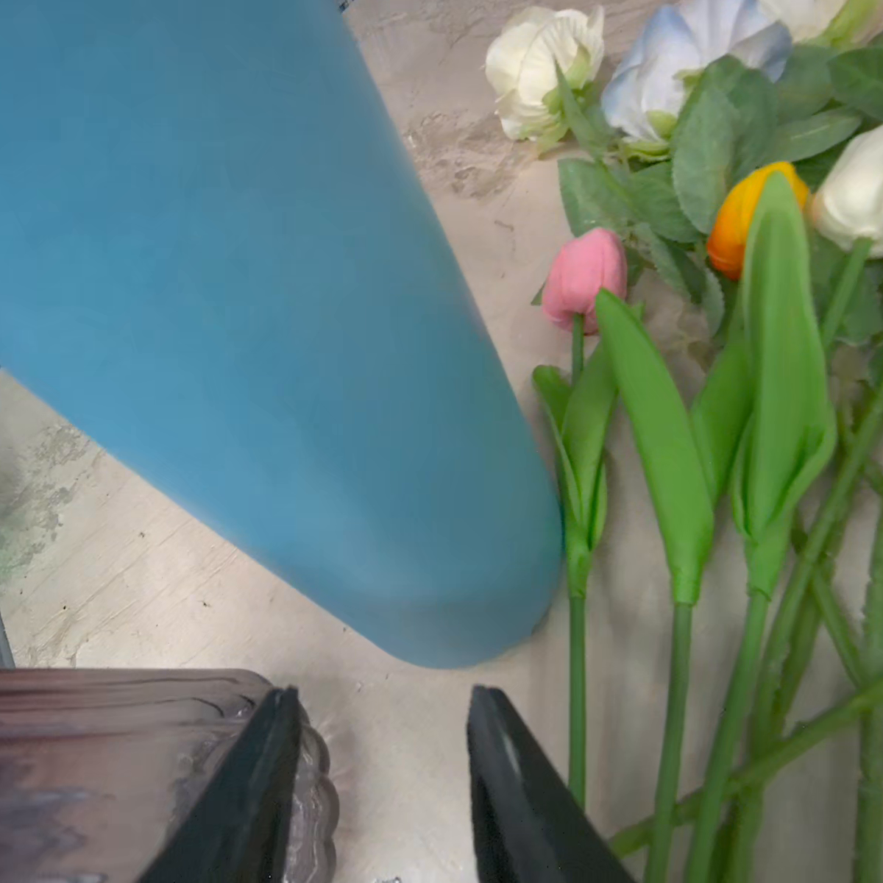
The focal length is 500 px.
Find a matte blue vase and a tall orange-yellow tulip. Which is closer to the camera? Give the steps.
Matte blue vase: at (127, 179), depth: about 5.9 cm
Tall orange-yellow tulip: at (725, 218), depth: about 20.3 cm
Depths: 5.9 < 20.3
Answer: matte blue vase
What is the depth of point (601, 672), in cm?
18.2
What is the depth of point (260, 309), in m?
0.074
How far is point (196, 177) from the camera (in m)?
0.062
